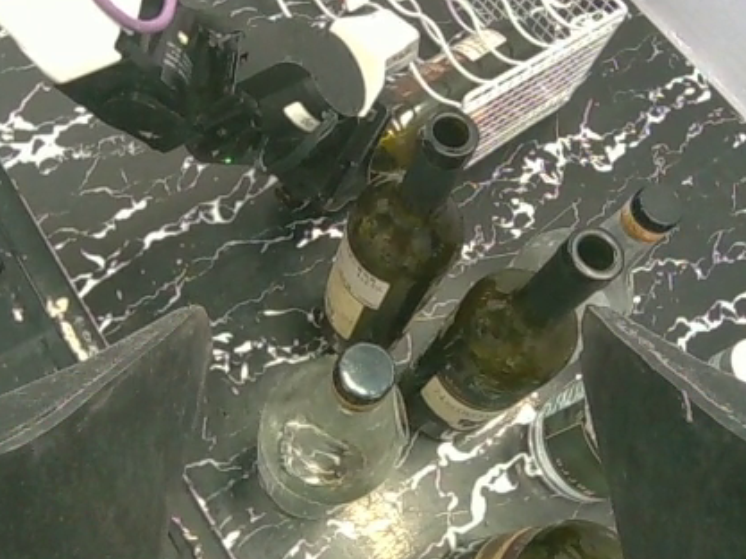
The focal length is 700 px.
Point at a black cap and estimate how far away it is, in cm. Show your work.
Pixel: (655, 206)
Edges: (639, 191), (674, 226)
Size in the image = √((674 − 639)² + (226 − 191)²) = 49 px
Actual size ≈ 2.8 cm
Distance from the camera = focal length × actual size / size in the image = 700 × 2.8 / 49 = 40.0 cm
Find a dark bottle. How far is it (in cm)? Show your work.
Pixel: (401, 246)
Edges: (357, 199), (450, 266)
Size in the image = √((450 − 357)² + (266 − 199)²) = 115 px
Actual size ≈ 7.0 cm
Distance from the camera = focal length × actual size / size in the image = 700 × 7.0 / 115 = 42.6 cm
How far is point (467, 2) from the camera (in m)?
0.79
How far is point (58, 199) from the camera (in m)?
0.60
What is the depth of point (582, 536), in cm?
37.2
